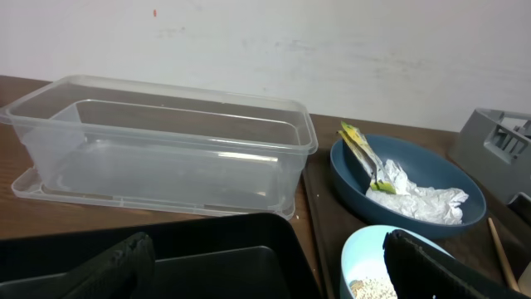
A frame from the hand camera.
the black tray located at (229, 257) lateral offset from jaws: Left: 3.8 cm
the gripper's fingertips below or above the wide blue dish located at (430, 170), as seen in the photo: Below
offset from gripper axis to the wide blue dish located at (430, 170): Right: 25.0 cm / down: 13.8 cm
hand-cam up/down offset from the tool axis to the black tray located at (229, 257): Down: 14.3 cm
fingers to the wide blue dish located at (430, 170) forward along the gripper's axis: 28.6 cm
